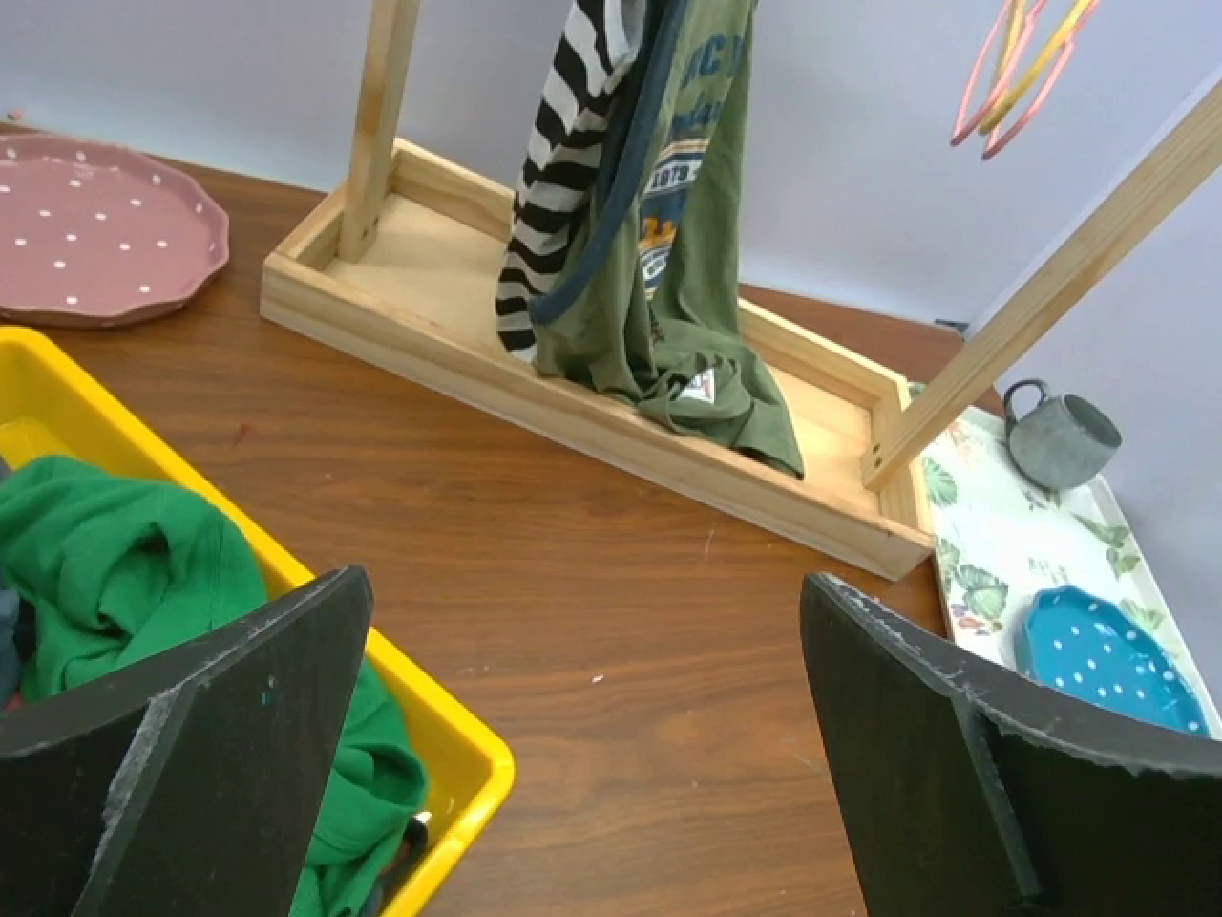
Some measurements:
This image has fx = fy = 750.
The width of the mug is 133 mm.
Looking through the camera, the tray at (111, 237) is about 536 mm away.
Out of the mug and the green fabric at (134, 568), closest to the camera is the green fabric.
The distance from the green fabric at (134, 568) to the mug at (1062, 444) is 838 mm.
